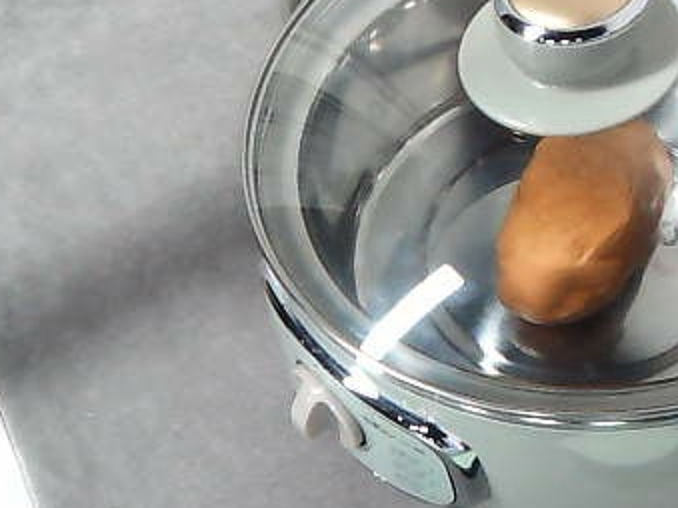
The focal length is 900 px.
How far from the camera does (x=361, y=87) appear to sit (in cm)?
40.7

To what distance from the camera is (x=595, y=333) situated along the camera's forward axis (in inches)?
15.16

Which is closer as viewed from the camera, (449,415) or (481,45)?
(449,415)

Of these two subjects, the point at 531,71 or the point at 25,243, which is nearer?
the point at 531,71

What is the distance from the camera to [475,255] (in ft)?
1.405

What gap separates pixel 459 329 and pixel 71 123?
30.4 cm

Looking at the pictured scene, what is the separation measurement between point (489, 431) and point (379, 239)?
160 millimetres

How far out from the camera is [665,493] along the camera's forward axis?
0.308m

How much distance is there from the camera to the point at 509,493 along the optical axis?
1.047 ft

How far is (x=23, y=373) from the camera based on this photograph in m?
0.482

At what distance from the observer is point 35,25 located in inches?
25.01

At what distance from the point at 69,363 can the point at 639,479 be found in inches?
11.99

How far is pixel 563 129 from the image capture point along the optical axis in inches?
11.47

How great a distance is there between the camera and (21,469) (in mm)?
451

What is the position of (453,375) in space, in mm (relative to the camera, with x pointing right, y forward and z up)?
(37, 292, -39)

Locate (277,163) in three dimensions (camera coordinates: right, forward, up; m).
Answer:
(-0.024, 0.358, 0.036)

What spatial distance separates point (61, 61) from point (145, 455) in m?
0.298

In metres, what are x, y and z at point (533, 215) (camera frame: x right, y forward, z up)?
(0.074, 0.353, 0.015)

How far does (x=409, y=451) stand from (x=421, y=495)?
0.038 meters

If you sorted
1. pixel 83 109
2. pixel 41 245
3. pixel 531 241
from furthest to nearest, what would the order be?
pixel 83 109 → pixel 41 245 → pixel 531 241

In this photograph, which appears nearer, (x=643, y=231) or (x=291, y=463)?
(x=643, y=231)

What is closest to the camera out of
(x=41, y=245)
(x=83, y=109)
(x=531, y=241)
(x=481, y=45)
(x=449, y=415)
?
(x=449, y=415)

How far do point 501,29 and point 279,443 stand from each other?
0.226m
